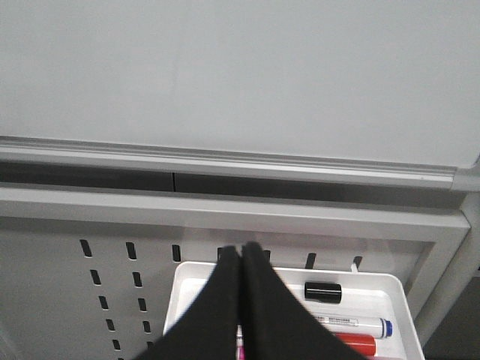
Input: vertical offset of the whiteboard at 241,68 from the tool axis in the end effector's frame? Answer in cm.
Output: The TCP, moving up or down in the gripper's own frame to center on the whiteboard at 241,68, needs to go 5.2 cm up.
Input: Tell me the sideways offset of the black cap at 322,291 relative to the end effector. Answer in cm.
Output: For the black cap at 322,291: 7.3 cm to the right.
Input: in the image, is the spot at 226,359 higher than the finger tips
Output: No.
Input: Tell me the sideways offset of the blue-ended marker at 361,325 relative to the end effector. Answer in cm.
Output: For the blue-ended marker at 361,325: 9.9 cm to the right.
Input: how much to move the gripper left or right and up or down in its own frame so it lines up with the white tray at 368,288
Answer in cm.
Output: Aligning the claw with the white tray at 368,288 in the gripper frame takes 11.7 cm to the right and 14.7 cm down.
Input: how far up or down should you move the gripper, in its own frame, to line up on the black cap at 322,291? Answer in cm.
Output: In the gripper's frame, the vertical correction needed to align with the black cap at 322,291 is 14.6 cm down.
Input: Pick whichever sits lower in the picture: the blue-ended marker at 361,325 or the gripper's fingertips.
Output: The blue-ended marker at 361,325 is lower in the picture.
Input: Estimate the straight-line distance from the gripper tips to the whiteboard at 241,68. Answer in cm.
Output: I'd put it at 13.6 cm.
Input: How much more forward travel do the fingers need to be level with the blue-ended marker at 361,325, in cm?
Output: Around 14.1 cm forward.
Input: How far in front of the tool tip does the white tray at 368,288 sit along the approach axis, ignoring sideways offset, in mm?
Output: Approximately 179 mm.
